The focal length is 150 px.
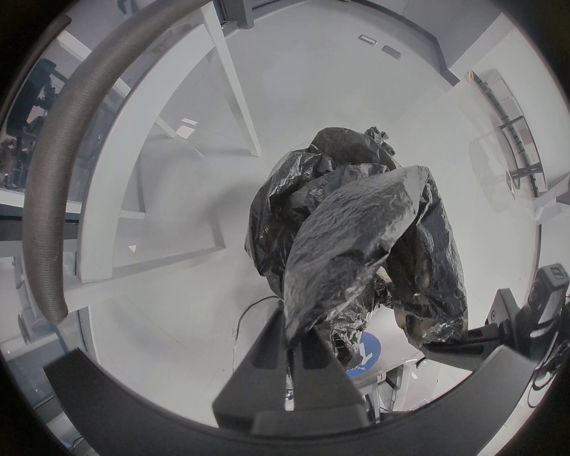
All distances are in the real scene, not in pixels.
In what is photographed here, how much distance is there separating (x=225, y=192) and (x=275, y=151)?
0.207m

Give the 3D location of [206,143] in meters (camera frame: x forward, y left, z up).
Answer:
(0.464, 0.273, 0.301)

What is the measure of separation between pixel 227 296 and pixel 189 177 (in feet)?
1.376

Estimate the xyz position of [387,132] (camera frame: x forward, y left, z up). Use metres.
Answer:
(0.460, -0.397, 0.369)

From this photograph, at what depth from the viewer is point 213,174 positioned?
46.2 cm

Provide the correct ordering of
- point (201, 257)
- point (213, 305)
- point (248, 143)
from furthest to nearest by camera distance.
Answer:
1. point (213, 305)
2. point (248, 143)
3. point (201, 257)

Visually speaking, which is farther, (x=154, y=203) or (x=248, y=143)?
(x=154, y=203)

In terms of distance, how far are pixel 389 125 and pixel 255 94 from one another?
53.6 centimetres

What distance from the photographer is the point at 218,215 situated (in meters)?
0.461

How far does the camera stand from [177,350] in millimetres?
458

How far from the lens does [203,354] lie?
18.04 inches

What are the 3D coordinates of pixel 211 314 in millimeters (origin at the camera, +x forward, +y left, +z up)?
(458, 249, -294)

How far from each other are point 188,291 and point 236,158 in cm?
48.1

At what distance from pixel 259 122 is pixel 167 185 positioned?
1.297 feet

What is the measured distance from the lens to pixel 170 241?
0.460m

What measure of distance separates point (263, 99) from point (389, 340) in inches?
43.48

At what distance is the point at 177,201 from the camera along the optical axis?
461 mm

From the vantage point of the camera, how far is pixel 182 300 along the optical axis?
1.505 feet

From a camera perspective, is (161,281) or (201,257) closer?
(201,257)

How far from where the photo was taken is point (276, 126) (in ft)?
1.519

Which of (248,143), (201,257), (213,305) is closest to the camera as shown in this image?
(201,257)

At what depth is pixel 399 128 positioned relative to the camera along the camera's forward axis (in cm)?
45.9
